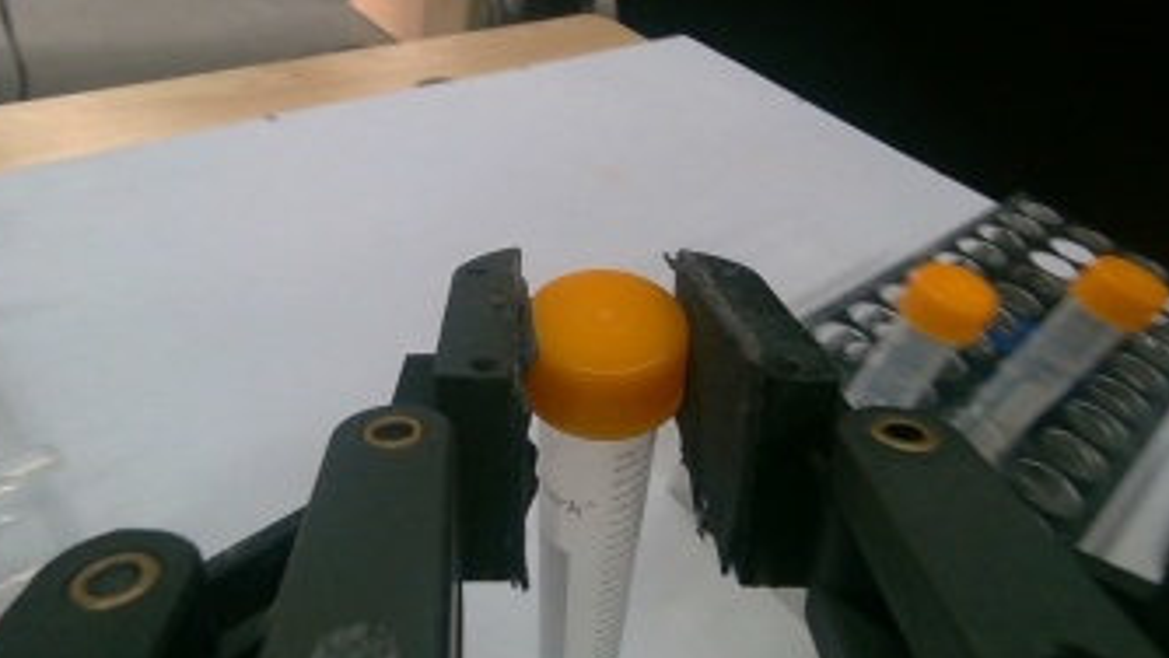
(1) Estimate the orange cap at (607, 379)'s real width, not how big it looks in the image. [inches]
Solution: 0.7 in.
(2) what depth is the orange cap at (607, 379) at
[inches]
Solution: 3.4 in.
